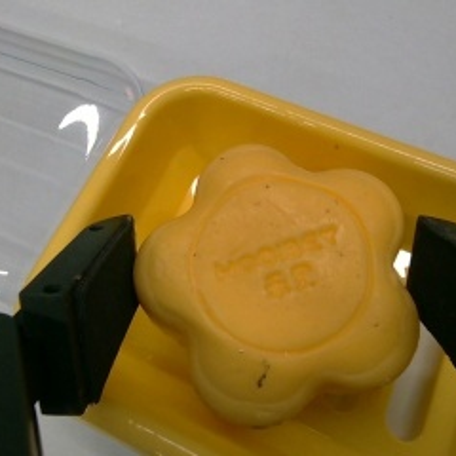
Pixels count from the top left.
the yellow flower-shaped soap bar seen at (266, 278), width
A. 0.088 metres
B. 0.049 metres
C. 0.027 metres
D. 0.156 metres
B.

